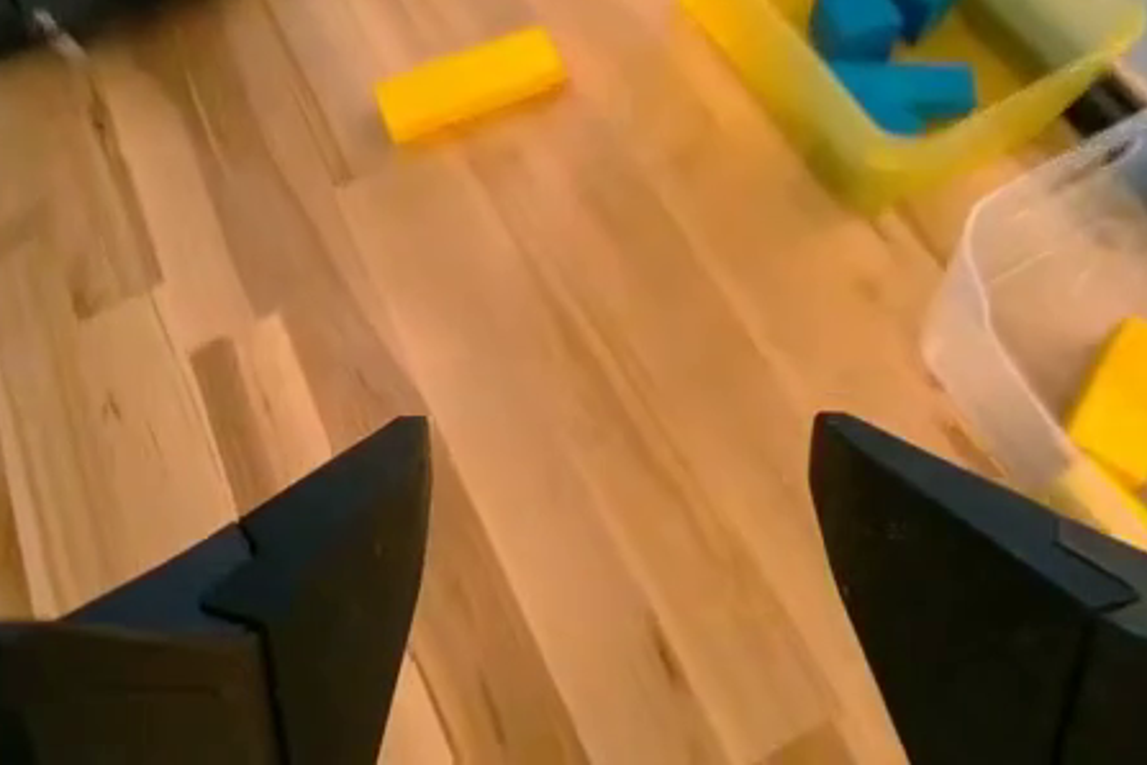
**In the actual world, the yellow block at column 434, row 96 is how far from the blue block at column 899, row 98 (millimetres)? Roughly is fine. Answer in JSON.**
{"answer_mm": 220}

